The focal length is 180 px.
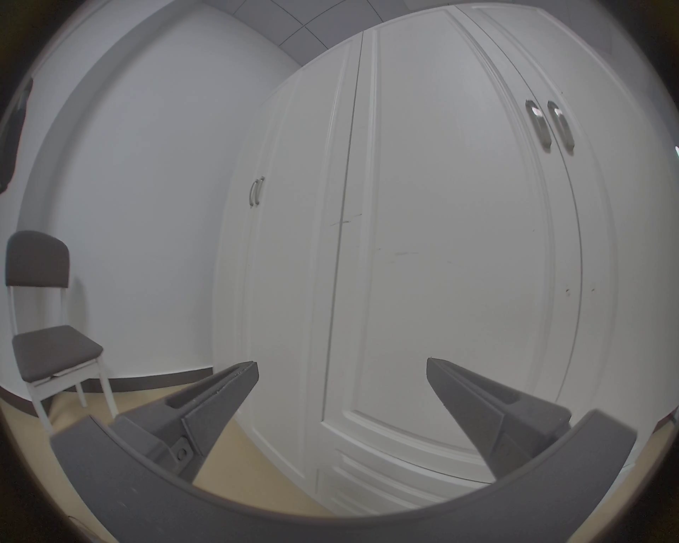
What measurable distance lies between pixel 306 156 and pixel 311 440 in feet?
2.483

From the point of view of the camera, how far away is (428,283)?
0.250 m

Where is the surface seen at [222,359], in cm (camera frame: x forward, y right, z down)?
(72.1, -54.7, 40.7)

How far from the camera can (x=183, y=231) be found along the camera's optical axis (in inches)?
32.58

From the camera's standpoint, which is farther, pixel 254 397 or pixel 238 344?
pixel 238 344

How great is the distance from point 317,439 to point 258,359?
29.2 cm

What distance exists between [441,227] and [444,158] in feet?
0.391

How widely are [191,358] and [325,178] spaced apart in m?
1.255

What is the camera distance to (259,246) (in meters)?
0.548

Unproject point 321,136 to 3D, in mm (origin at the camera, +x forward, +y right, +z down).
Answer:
(421, -48, -364)

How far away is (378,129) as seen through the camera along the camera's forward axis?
0.319m

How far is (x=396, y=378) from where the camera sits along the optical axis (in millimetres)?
265

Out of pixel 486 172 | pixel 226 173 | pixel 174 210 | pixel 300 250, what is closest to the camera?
pixel 486 172

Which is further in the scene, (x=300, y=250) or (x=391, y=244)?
(x=300, y=250)

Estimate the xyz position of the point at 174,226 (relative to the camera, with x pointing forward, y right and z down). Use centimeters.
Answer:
(78.5, -91.7, -25.6)

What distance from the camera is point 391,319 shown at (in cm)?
28.1

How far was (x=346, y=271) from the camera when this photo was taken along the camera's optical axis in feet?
1.115

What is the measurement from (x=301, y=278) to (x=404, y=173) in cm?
30.3

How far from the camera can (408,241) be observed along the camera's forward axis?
0.272m

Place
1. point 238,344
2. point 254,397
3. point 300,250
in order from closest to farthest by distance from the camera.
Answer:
1. point 300,250
2. point 254,397
3. point 238,344

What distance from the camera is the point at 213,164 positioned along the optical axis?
0.897 metres

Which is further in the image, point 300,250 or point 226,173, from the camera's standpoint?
point 226,173

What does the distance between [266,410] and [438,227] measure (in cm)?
68.7
